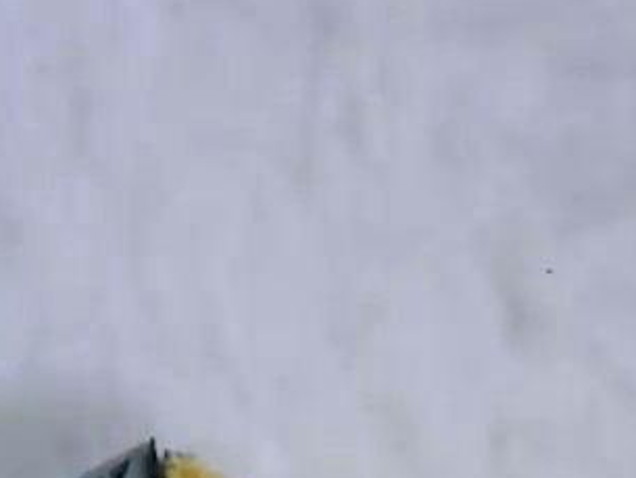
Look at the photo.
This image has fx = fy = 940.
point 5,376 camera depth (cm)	14.1
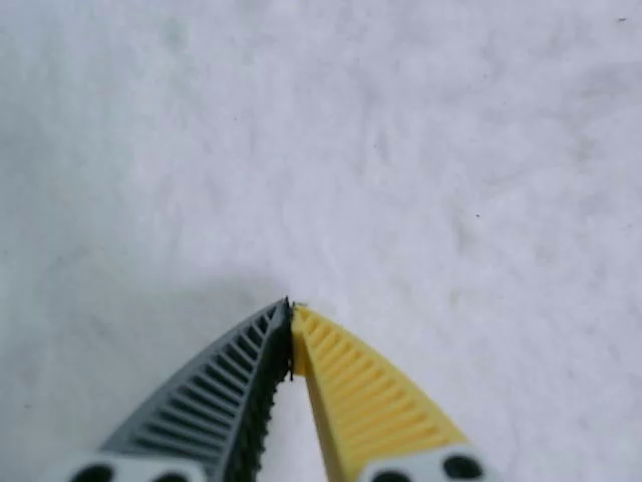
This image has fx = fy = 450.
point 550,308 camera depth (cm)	14.1
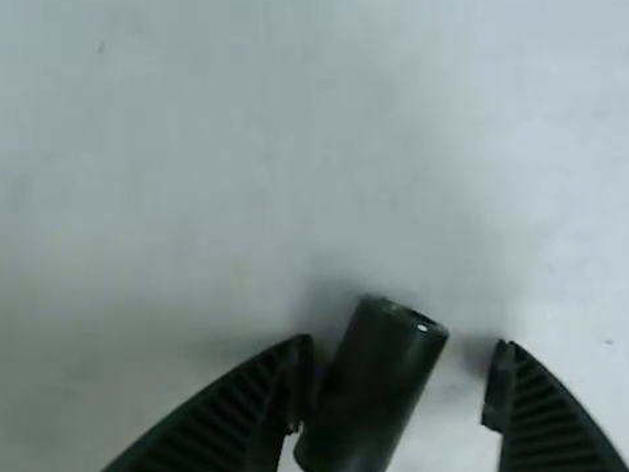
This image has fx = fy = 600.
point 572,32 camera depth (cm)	12.7
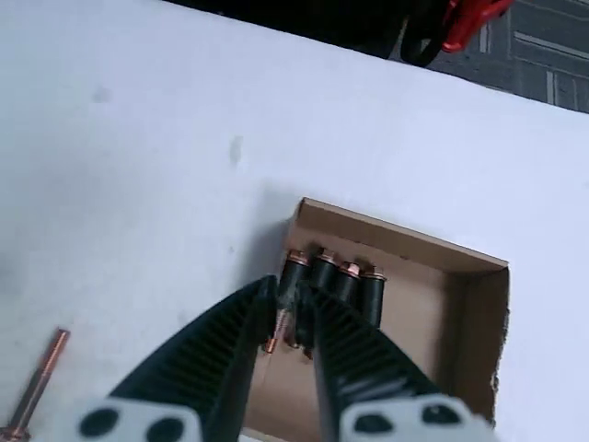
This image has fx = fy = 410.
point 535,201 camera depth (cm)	35.1
